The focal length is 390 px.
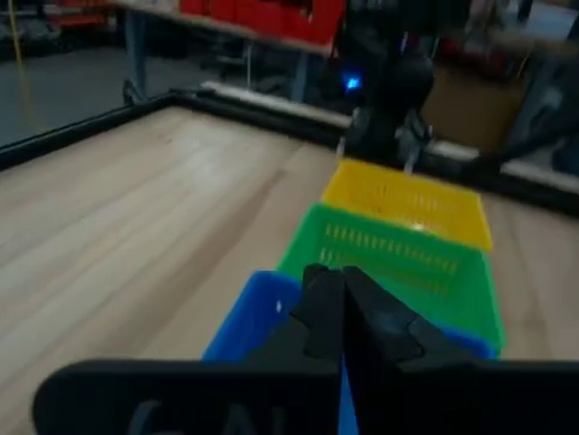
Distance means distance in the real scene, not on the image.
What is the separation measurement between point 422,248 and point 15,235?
1.208 ft

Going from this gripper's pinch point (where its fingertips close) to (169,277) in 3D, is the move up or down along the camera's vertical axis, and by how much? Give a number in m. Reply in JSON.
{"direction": "down", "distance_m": 0.031}

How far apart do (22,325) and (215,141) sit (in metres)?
0.382

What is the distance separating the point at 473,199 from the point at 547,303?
12.9 cm

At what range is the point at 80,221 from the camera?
1.279 ft

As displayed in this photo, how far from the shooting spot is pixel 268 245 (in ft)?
1.313

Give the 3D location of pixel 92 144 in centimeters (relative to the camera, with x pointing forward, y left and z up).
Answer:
(53.5, 26.2, 9.7)

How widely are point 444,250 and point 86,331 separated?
0.295m

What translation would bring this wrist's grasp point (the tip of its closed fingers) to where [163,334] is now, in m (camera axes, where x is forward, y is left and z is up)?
(0.183, 0.109, -0.065)

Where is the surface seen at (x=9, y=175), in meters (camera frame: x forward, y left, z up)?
(0.440, 0.305, 0.045)

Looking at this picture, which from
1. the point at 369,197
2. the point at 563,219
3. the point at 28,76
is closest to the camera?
the point at 369,197

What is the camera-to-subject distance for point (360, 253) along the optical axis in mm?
376

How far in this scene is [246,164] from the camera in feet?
1.816

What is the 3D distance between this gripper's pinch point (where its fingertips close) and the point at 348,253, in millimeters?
274

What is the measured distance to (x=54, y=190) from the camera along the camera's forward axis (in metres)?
0.430

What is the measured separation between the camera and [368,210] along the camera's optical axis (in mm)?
470

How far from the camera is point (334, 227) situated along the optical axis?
372 millimetres

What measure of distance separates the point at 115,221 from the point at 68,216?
45 millimetres

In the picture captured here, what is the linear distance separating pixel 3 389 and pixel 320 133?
0.535 meters

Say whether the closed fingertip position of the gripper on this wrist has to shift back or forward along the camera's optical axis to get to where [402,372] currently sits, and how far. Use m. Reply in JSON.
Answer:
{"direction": "back", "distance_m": 0.051}

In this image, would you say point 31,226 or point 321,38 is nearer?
point 31,226

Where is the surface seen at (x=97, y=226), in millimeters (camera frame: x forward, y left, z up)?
(388, 186, -9)

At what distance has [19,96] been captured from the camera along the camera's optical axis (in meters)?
2.834

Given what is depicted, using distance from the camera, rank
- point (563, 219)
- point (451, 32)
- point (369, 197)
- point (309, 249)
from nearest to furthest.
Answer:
point (309, 249)
point (451, 32)
point (369, 197)
point (563, 219)

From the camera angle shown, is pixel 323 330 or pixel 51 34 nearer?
pixel 323 330

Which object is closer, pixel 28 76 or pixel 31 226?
pixel 31 226

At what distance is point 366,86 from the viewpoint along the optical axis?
0.559 m
